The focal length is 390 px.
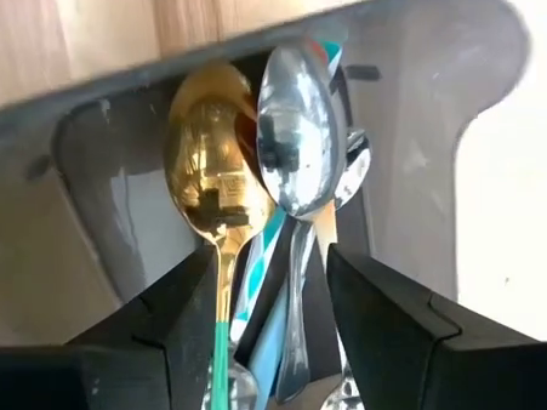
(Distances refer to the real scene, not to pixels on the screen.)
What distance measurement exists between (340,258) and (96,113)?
0.366ft

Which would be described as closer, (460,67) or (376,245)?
(460,67)

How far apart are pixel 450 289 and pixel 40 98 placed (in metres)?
0.228

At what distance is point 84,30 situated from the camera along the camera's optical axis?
13.9cm

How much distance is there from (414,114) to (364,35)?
0.144 ft

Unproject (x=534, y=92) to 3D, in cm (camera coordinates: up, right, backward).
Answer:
(5.3, 12.4, -19.6)

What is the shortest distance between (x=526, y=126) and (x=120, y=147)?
0.193 metres

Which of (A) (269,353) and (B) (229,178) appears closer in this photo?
(B) (229,178)

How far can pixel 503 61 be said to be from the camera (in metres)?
0.186

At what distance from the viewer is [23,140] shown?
14.6 centimetres

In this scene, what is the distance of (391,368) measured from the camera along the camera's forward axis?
0.074m

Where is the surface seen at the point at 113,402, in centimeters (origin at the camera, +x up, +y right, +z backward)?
(-2.1, -1.7, -4.1)

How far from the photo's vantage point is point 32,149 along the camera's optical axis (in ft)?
0.486

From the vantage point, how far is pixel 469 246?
22.4 cm

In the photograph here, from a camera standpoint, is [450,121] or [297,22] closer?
[297,22]

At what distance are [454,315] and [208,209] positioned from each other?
0.258 ft

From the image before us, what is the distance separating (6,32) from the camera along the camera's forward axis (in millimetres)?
133

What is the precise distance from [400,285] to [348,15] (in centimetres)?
12.3

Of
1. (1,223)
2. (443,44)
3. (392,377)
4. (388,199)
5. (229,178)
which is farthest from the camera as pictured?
(388,199)

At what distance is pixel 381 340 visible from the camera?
0.077 metres

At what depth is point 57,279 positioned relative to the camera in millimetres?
168

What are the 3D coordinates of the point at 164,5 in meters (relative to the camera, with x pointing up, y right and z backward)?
(0.074, -0.041, -0.143)

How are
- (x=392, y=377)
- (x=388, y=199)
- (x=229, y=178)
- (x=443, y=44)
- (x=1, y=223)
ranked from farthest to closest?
(x=388, y=199), (x=443, y=44), (x=1, y=223), (x=229, y=178), (x=392, y=377)
